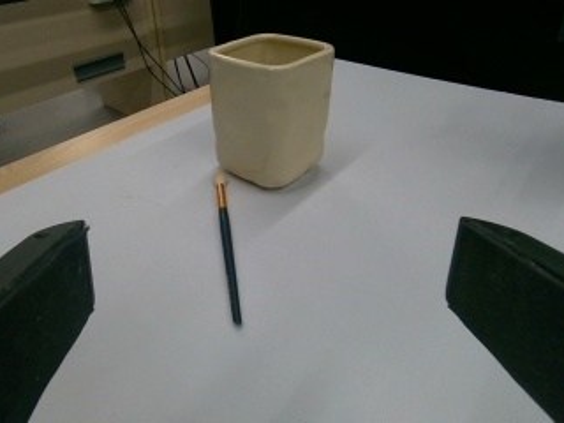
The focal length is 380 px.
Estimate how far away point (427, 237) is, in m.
0.28
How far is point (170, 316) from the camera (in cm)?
23.4
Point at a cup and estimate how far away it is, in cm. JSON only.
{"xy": [272, 67], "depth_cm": 26.5}
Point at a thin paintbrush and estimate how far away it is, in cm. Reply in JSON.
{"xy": [219, 180], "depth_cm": 34.2}
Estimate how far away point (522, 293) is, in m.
0.06
